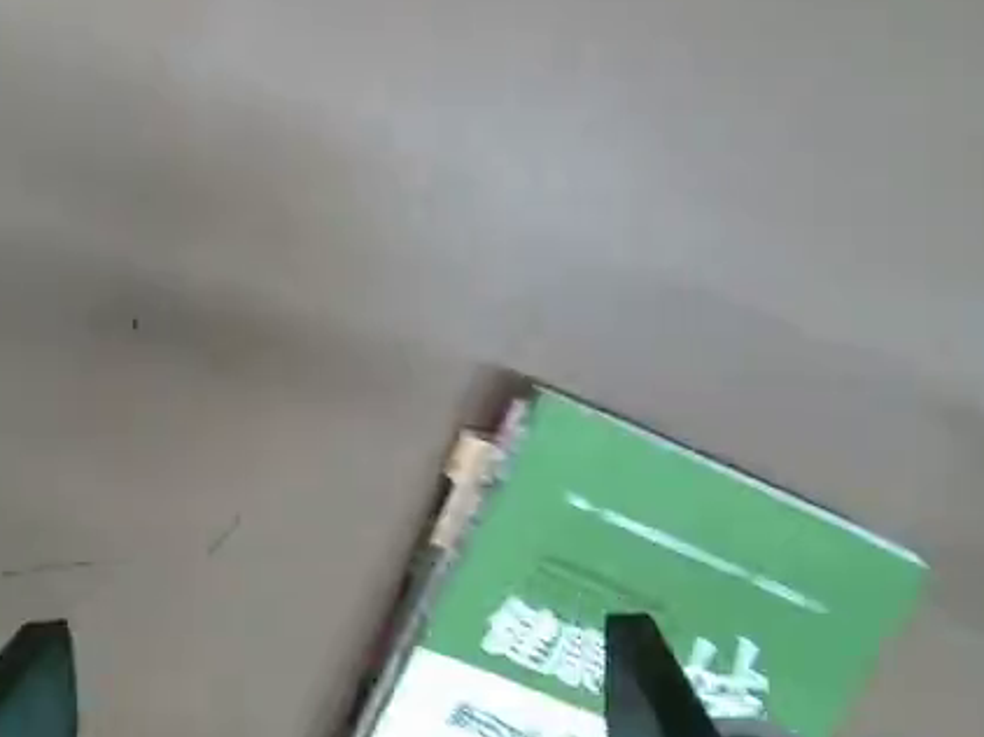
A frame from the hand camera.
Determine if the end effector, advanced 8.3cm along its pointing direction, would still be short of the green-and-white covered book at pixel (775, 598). yes
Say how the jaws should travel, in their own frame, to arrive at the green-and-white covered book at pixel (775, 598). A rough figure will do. Go 16cm right, 9cm down and 19cm forward.
